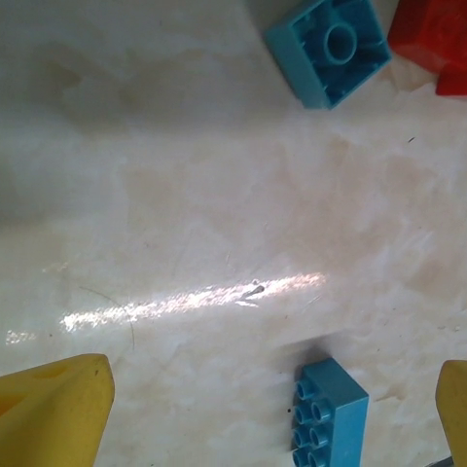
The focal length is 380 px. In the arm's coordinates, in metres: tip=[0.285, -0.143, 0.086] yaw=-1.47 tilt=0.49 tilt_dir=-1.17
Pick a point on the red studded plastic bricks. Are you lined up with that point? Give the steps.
Red studded plastic bricks: at (464, 44)
Where the gripper would land: (193, 270)
Offset right in the image ≈ 0.110 m
Offset up in the image ≈ 0.088 m
Image right, in the arm's axes = (cos(yaw), sin(yaw)) = (cos(-1.47), sin(-1.47)) = (0.101, -0.995)
Image up, in the arm's axes = (-sin(yaw), cos(yaw)) = (0.995, 0.101)
Move = offset right * image right + offset up * image up = 0.110 * (0.101, -0.995) + 0.088 * (0.995, 0.101) = (0.099, -0.101) m
Goal = tip + move = (0.285, -0.143) + (0.099, -0.101) = (0.384, -0.244) m
Length of the move = sqrt(0.099^2 + (-0.101)^2) = 0.141 m
Lined up (within 0.02 m)? 0.141 >= 0.02, so no
